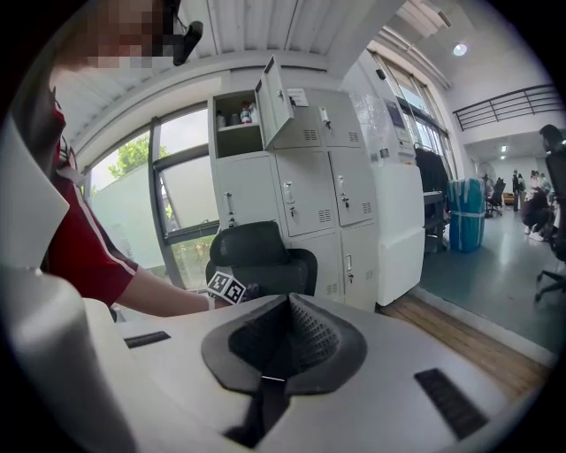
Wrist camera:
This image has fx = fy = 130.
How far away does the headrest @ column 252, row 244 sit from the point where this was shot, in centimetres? 51.7 centimetres
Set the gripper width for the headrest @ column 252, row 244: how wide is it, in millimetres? 172 millimetres
